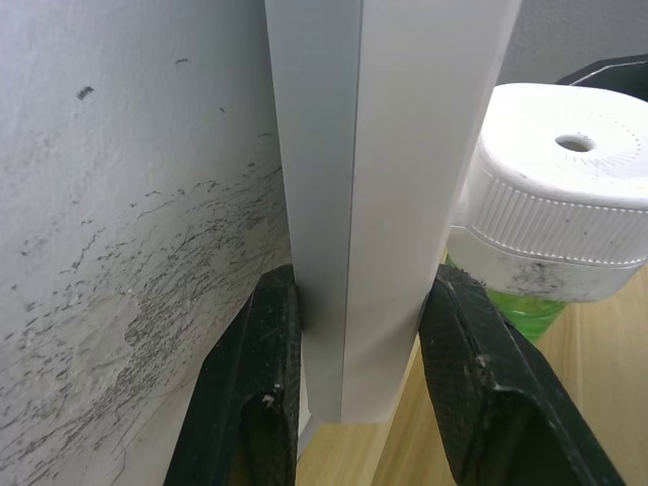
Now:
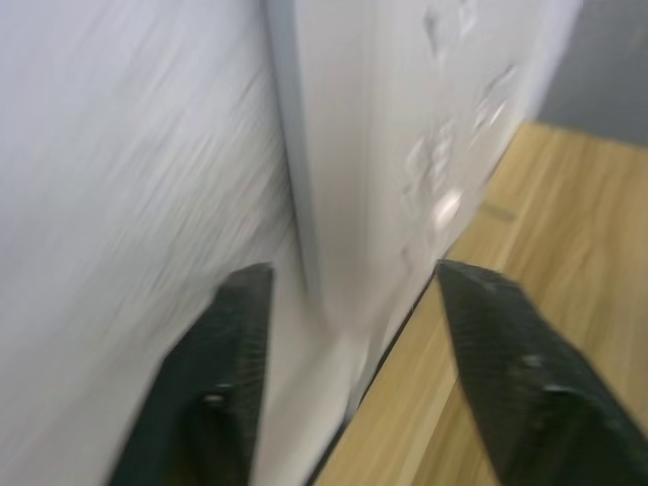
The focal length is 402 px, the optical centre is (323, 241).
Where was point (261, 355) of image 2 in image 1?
on the gripper
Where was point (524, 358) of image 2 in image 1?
on the gripper
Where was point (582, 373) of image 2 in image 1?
on the gripper
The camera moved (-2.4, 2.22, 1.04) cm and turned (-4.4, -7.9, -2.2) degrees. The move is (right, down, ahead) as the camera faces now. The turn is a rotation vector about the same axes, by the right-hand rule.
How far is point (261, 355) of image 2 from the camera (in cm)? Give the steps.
Match in image 1: it moves with the camera, so can't triangulate
Estimated depth ≈ 7.4 cm
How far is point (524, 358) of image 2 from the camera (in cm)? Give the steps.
Match in image 1: it moves with the camera, so can't triangulate
Estimated depth ≈ 6.2 cm
